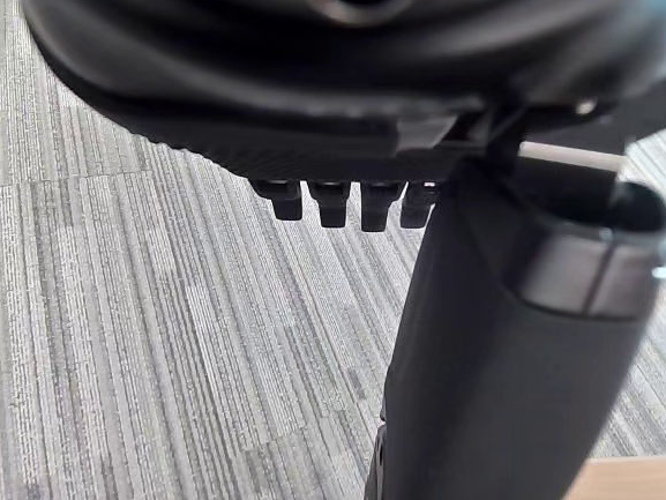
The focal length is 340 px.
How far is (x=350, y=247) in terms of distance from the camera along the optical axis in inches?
24.80

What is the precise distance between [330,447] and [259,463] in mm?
94

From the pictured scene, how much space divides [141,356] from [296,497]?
0.884 feet

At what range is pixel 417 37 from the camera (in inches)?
1.64

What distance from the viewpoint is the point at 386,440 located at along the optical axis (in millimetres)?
68

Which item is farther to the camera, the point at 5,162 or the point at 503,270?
the point at 5,162

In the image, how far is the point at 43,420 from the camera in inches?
16.10

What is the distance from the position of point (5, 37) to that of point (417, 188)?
944 mm

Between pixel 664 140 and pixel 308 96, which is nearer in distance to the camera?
pixel 308 96

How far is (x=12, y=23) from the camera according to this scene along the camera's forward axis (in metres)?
0.703

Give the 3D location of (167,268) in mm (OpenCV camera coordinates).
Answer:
(-246, 28, 531)

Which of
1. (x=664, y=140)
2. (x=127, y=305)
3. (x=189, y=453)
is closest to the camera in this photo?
(x=189, y=453)

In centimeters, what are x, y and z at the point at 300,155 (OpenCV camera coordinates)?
(-0.6, -1.7, 6.2)

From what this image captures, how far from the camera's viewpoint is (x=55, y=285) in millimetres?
485

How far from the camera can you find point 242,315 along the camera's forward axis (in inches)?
20.49

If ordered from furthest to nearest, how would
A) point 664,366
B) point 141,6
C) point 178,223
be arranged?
1. point 664,366
2. point 178,223
3. point 141,6

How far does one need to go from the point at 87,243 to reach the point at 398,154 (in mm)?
590

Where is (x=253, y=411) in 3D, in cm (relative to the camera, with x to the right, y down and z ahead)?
(-10.6, 21.7, 46.0)

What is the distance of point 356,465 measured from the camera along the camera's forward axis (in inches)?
17.83

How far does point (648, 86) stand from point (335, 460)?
51.1 centimetres

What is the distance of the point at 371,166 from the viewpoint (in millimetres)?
73

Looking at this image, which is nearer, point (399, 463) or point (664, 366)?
point (399, 463)

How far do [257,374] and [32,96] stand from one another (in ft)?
2.033
